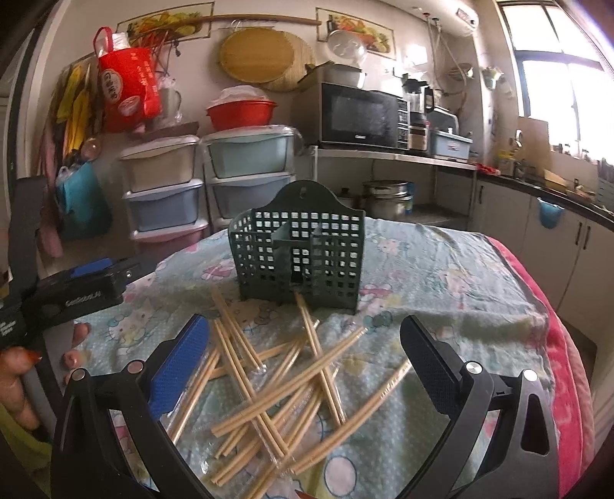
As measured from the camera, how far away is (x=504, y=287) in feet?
1.032

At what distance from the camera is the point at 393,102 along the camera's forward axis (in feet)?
2.823

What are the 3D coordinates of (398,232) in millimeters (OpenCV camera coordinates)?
(246, -54, 585)

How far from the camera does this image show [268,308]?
31.6 centimetres

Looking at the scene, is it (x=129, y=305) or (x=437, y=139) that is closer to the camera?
(x=129, y=305)

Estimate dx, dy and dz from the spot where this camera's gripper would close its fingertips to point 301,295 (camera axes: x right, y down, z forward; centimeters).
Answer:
(-0.6, 2.0, 17.9)

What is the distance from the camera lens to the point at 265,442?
134 millimetres

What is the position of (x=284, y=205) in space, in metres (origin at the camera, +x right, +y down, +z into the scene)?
(-0.031, -0.069, 0.344)

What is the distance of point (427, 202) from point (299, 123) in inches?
45.23

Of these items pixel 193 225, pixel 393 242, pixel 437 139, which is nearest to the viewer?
pixel 393 242

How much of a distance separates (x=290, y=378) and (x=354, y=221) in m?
0.221

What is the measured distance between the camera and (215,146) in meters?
0.737

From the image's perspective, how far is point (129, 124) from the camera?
696 mm

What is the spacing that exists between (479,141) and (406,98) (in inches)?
33.84

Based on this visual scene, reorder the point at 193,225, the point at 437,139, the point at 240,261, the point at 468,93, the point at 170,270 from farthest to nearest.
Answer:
the point at 468,93 → the point at 437,139 → the point at 193,225 → the point at 170,270 → the point at 240,261

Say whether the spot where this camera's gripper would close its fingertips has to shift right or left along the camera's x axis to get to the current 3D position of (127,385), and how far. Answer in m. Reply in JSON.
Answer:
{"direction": "left", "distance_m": 0.060}

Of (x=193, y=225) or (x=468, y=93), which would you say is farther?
(x=468, y=93)

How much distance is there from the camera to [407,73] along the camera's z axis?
1.150 m

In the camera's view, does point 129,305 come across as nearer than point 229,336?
No

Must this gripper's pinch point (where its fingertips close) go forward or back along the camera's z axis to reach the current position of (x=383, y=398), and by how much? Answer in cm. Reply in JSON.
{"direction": "forward", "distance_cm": 4.4}

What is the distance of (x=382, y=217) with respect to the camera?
1073mm

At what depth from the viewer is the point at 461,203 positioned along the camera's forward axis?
1343mm

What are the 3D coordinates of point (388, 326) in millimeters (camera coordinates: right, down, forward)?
(104, 92, 271)

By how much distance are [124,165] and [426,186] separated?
1.806m

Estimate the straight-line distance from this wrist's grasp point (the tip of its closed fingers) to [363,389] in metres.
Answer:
0.124

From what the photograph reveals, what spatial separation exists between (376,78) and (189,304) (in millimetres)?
1523

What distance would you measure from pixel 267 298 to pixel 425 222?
110.5 cm
